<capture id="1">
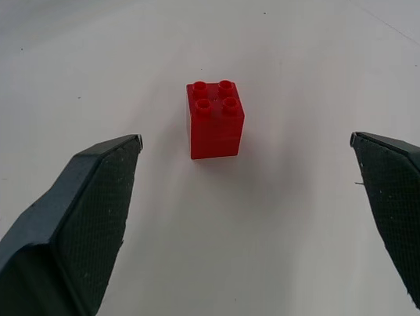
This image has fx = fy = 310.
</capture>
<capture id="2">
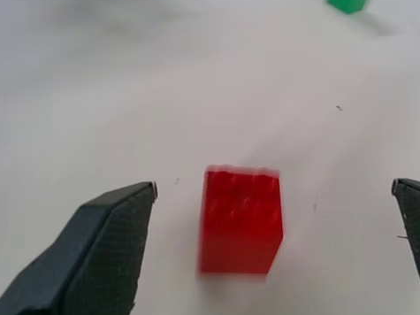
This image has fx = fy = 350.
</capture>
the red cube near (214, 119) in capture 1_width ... 3.1 cm
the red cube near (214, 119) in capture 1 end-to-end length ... 4.7 cm
